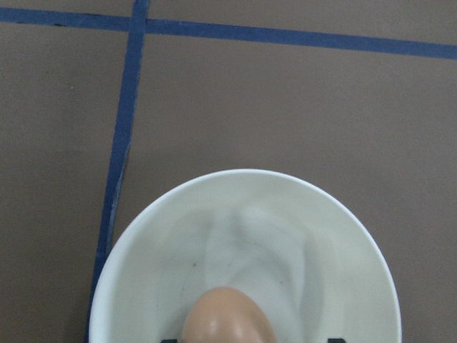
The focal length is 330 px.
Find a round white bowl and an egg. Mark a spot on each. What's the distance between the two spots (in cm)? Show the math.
Round white bowl: at (264, 234), depth ≈ 17.5 cm
Egg: at (224, 316), depth ≈ 16.1 cm
Gap in the image plane ≈ 4.3 cm
Depth gap = 17.5 − 16.1 = 1.4 cm
Straight-line distance = √(gap in the image plane² + depth gap²) = √(4.3² + 1.4²) = 4.5 cm
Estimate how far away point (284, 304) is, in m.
0.175
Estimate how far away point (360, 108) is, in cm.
19.9
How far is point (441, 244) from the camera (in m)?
0.187
